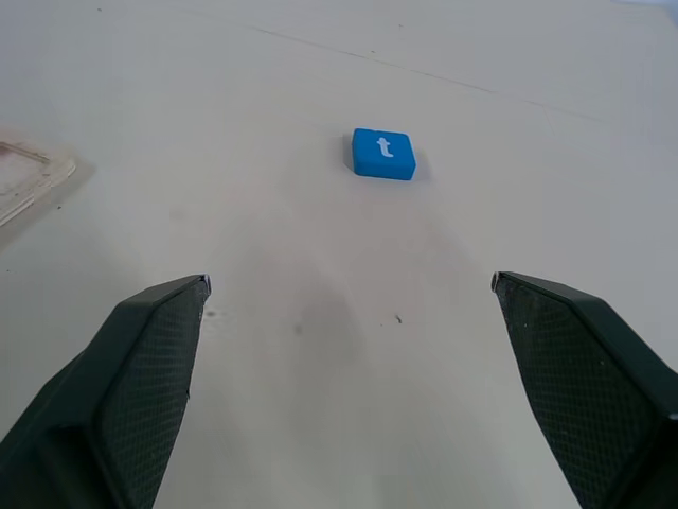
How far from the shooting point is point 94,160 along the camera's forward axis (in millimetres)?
211

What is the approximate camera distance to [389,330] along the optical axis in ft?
0.553

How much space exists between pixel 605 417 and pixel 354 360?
101 millimetres

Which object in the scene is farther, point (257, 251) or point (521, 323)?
point (257, 251)

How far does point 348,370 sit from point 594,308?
9.8 cm

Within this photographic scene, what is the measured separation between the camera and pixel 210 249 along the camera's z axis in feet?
0.597

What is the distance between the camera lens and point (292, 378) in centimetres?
15.0

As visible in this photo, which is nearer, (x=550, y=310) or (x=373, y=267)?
(x=550, y=310)

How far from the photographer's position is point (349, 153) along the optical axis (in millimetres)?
247

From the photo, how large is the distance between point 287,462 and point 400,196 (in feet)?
0.481

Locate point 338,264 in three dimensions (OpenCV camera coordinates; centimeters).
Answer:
(0.2, 0.5, 18.8)

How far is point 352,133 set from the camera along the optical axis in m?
0.261

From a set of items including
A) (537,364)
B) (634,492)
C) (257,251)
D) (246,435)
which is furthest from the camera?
(257,251)

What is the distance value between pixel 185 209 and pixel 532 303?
0.160 m

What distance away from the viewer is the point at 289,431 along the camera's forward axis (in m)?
0.137

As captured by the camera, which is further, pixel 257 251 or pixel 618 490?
pixel 257 251

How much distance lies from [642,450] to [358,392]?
100 mm

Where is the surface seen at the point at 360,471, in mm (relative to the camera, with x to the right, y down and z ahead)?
(9, 69, 131)

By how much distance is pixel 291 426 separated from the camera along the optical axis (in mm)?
138

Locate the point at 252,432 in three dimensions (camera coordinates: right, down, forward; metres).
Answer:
(-0.026, 0.057, 0.133)

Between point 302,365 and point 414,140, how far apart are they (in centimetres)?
17.1

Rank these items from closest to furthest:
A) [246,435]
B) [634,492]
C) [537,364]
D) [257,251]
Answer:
1. [634,492]
2. [537,364]
3. [246,435]
4. [257,251]

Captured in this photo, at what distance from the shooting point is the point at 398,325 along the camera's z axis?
171 mm
